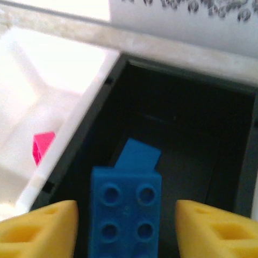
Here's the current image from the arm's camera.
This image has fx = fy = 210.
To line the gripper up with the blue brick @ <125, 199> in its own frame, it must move 1.6 centimeters up.
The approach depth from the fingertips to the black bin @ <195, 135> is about 12.8 centimeters.
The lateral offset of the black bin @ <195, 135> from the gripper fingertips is 7.3 centimeters right.
